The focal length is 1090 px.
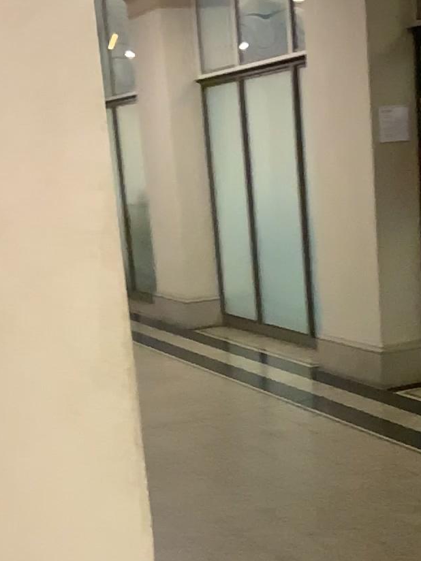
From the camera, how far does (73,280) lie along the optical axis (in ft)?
4.85

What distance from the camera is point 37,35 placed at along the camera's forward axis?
1439 mm

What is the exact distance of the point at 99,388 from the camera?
1.49m

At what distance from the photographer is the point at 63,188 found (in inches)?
57.7

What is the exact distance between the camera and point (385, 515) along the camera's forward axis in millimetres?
4419

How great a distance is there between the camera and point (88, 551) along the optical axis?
151 cm

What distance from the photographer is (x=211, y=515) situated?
181 inches
